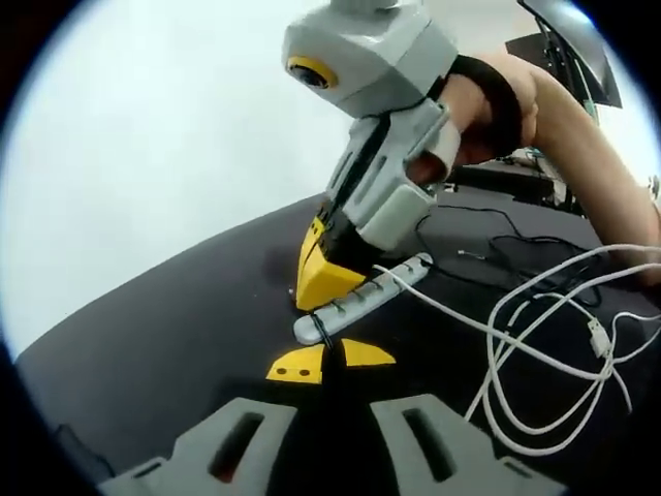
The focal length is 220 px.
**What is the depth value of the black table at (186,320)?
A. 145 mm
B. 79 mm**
A.

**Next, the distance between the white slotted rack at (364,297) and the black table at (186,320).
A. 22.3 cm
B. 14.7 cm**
B.

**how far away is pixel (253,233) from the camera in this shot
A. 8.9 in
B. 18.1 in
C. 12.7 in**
C.

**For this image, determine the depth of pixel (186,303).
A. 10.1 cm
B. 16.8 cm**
B.

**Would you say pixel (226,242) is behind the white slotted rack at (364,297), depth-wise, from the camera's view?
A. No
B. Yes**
B.

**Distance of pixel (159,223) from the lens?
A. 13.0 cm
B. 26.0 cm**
B.

